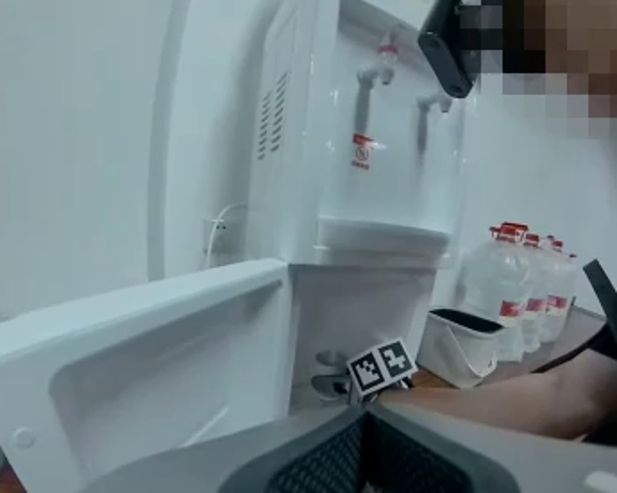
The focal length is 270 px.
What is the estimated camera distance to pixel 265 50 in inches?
19.52

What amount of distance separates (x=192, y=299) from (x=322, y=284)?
0.24 meters

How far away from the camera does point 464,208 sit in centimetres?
42.2

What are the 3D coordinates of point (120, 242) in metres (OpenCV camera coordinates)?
(-0.305, -0.013, 0.385)

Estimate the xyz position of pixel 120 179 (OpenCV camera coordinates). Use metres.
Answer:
(-0.296, -0.112, 0.372)

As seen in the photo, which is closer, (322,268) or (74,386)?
(74,386)

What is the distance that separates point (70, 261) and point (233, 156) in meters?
0.45

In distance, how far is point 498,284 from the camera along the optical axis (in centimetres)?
88.0

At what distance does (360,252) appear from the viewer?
1.096 feet

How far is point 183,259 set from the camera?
64.5cm

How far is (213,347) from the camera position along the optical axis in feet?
0.83

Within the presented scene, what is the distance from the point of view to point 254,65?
0.65 meters

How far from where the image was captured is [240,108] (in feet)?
2.14

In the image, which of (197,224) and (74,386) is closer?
(74,386)

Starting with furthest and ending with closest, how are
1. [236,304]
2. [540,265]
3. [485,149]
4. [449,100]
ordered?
[485,149]
[540,265]
[449,100]
[236,304]

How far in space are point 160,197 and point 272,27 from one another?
45.3cm

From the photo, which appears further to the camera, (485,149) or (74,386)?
(485,149)

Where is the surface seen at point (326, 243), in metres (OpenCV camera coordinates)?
(0.021, -0.003, 0.316)

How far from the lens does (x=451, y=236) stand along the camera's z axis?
383 millimetres

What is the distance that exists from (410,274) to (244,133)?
53.0 centimetres

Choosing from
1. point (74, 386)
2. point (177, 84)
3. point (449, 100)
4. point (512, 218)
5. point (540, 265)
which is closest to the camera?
point (74, 386)

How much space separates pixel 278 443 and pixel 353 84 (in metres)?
0.39

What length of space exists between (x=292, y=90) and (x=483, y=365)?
86.2 centimetres
